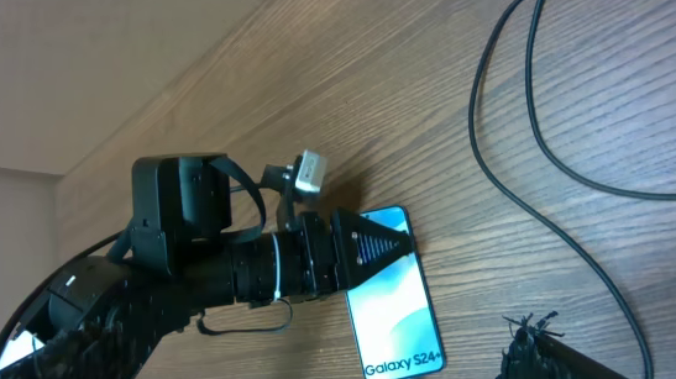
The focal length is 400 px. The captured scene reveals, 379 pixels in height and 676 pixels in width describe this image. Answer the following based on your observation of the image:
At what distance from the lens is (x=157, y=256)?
0.27m

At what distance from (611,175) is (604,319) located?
0.355 ft

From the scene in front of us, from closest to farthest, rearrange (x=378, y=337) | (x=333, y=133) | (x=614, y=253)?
(x=614, y=253)
(x=378, y=337)
(x=333, y=133)

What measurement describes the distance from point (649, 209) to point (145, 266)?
36.7cm

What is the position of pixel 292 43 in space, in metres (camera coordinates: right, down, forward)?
(-0.059, -0.187, 0.517)

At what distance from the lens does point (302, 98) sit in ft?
1.64

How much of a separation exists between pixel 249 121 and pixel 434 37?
268 mm

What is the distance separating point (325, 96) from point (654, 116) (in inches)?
12.06

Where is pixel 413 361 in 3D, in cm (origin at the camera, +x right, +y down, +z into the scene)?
(7.1, 16.2, 37.7)

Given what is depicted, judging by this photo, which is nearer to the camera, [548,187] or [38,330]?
[38,330]

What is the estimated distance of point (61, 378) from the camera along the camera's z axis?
0.228ft

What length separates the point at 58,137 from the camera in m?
0.75

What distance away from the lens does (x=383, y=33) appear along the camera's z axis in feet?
1.44

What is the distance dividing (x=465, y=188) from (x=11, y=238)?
948 millimetres

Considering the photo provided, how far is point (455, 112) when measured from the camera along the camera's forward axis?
0.39 metres

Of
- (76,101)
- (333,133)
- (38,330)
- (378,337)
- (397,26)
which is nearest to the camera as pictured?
(38,330)

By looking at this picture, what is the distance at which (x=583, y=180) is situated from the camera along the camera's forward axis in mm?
322

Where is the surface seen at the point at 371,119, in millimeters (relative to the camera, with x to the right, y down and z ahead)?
(35, -76, 439)

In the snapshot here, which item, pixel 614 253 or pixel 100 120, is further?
pixel 100 120

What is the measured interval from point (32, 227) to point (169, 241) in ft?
2.72

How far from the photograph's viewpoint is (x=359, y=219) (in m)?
0.34

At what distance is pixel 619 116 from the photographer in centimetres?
31.5

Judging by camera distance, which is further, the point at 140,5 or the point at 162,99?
the point at 162,99
